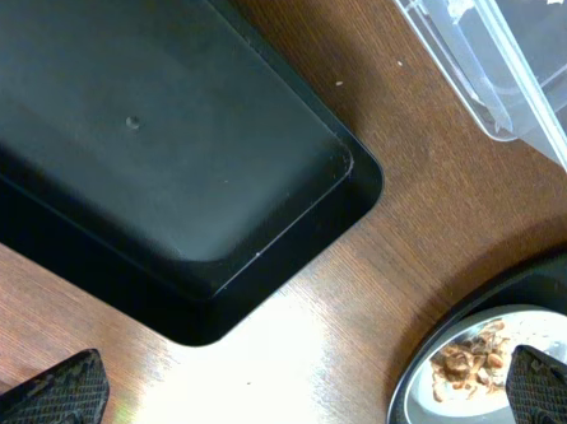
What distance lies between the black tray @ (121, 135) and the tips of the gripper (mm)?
224 mm.
